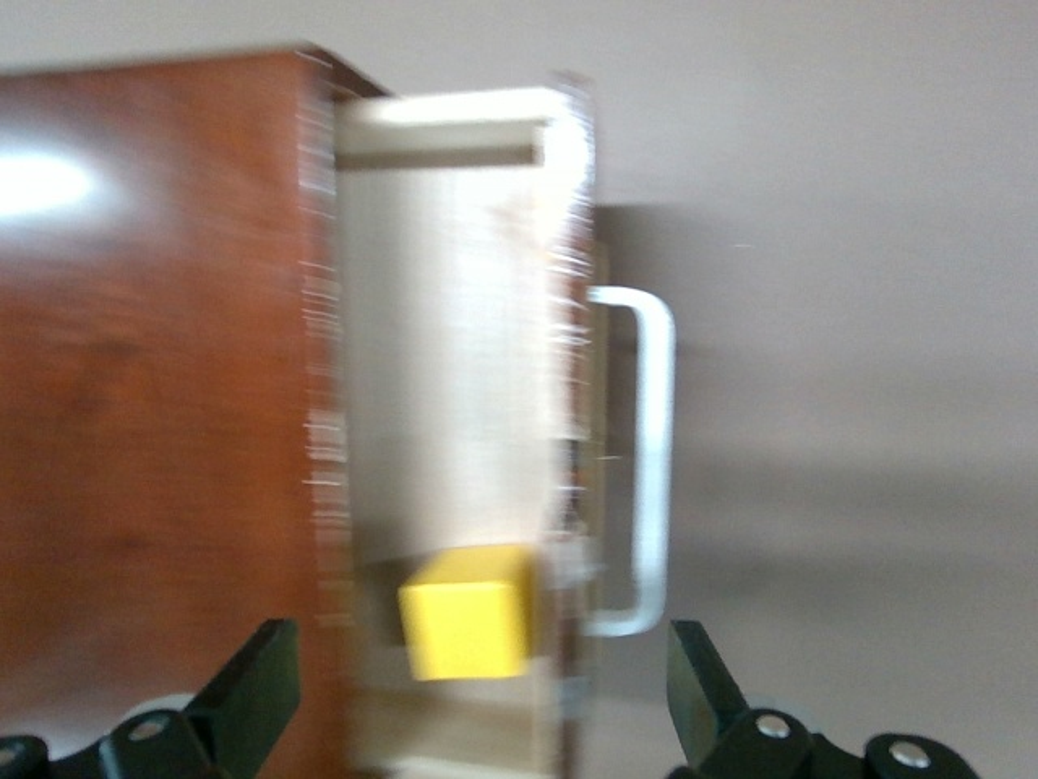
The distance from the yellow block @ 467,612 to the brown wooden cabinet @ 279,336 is 0.152 m.
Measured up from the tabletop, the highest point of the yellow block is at 0.173 m.
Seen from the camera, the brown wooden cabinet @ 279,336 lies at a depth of 0.253 m.
